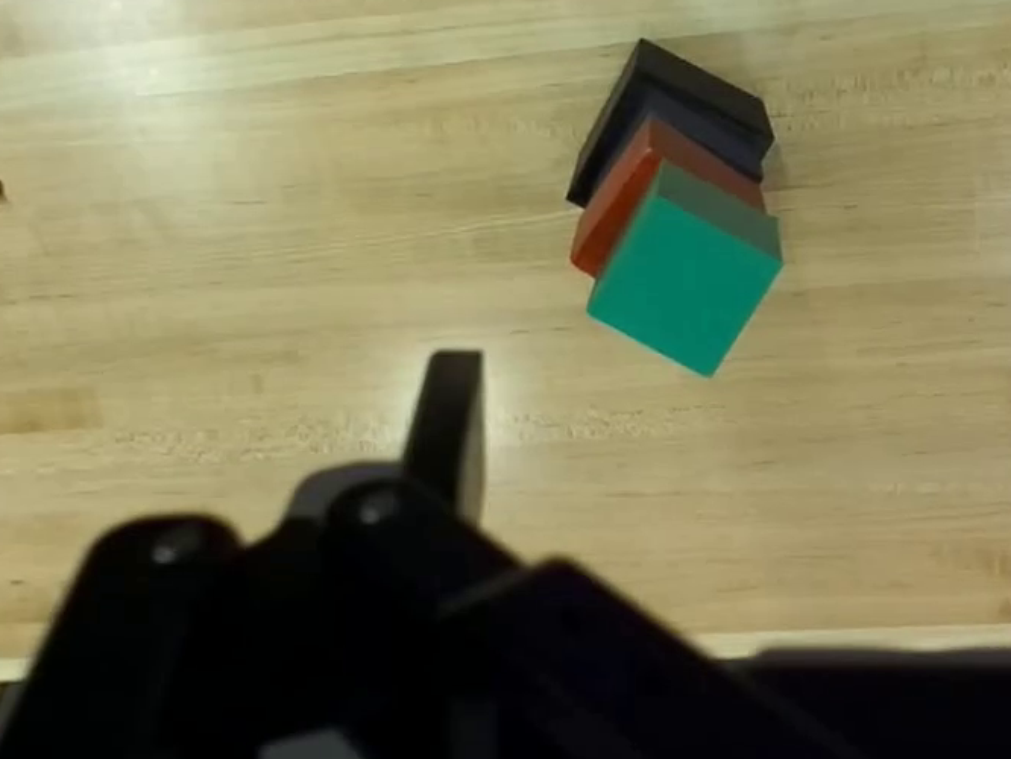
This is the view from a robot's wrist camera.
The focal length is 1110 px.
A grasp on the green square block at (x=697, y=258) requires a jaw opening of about 5.2 centimetres.
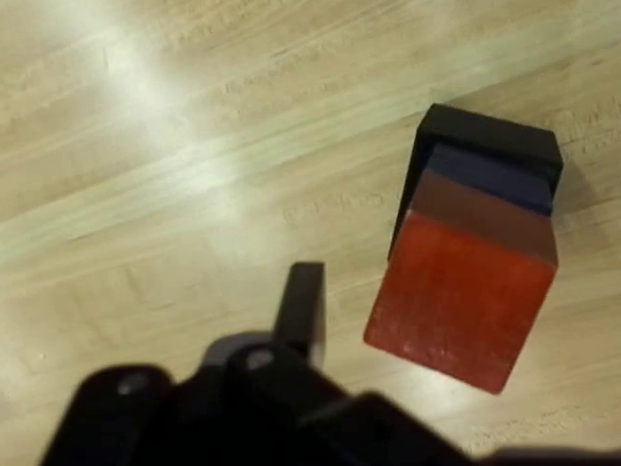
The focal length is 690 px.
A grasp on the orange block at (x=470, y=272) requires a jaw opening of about 4.8 centimetres.
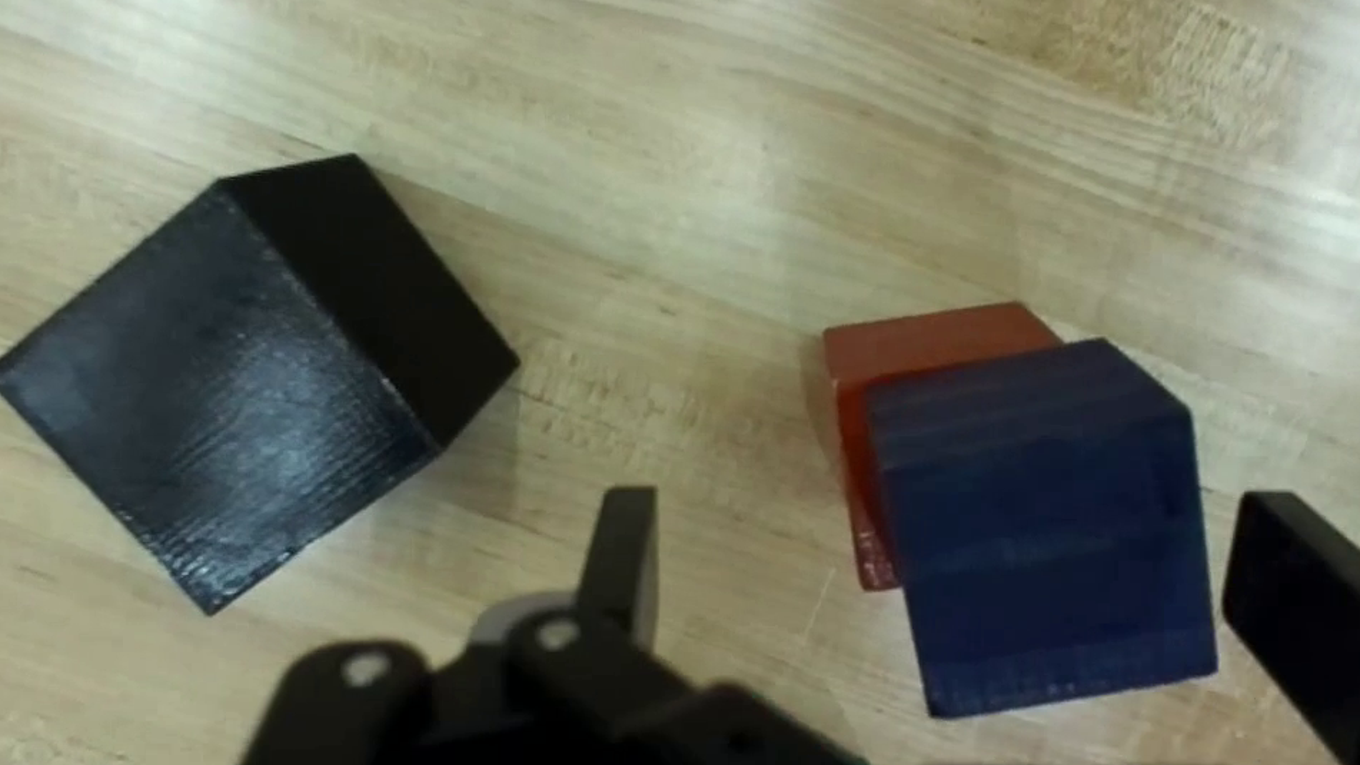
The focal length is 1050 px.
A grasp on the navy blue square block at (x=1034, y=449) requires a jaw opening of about 4.9 centimetres.
